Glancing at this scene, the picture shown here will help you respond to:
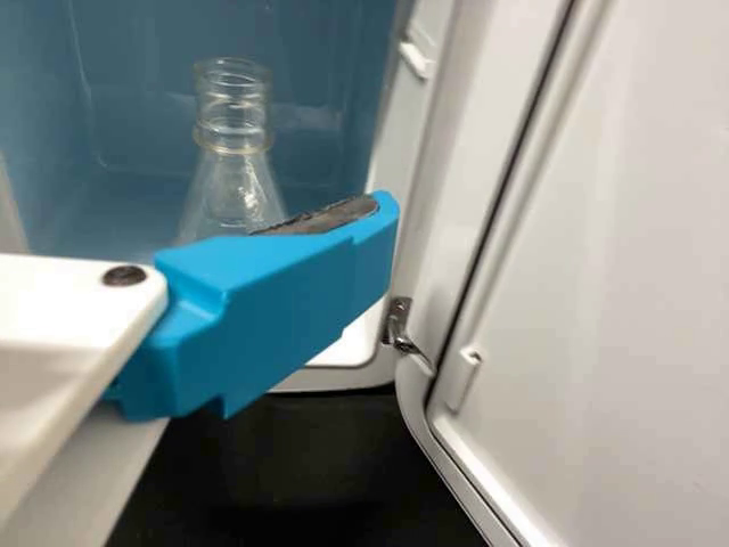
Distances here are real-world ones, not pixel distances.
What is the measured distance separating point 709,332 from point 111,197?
1.221 feet

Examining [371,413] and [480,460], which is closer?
[480,460]

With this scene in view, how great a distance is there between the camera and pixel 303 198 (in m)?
0.418

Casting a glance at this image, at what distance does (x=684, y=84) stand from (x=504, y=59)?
0.196ft

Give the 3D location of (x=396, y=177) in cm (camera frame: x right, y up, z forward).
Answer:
(1.8, 4.7, 23.9)

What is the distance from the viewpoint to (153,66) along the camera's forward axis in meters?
0.345

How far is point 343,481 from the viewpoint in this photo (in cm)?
25.7

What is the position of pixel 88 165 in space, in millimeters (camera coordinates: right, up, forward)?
(-194, 78, 359)

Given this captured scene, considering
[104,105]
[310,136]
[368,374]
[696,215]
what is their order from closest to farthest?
1. [696,215]
2. [368,374]
3. [104,105]
4. [310,136]

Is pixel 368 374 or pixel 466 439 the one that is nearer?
pixel 466 439

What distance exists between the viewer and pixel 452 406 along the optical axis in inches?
9.21

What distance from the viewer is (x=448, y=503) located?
10.06 inches

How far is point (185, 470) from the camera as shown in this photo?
0.822ft

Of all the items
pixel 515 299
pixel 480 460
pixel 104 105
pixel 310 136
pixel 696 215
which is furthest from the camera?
pixel 310 136

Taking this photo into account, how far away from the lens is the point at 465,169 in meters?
0.197

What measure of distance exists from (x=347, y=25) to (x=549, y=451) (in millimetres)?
300

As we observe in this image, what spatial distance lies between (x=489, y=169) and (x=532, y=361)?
0.075 metres

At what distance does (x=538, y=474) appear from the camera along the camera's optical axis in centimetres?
20.1

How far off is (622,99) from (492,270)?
0.075 m

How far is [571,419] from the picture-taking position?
182 mm

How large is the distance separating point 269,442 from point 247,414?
0.072 feet

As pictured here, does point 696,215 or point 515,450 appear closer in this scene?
point 696,215

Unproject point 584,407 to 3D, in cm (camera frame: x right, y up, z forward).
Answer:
(7.9, -4.7, 17.5)
